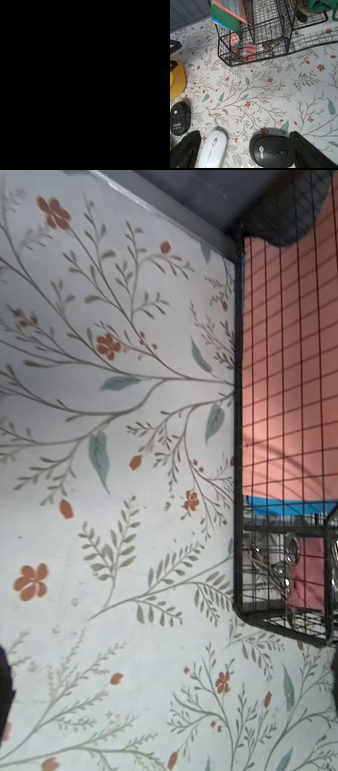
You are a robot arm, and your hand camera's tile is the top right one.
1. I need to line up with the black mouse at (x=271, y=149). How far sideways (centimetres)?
5.5 centimetres to the right to line up with the black mouse at (x=271, y=149).
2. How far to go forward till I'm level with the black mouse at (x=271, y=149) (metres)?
Close to 0.059 metres.
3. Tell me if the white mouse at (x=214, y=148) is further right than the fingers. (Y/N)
N
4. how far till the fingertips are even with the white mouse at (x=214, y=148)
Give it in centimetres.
Something like 8.4 centimetres.
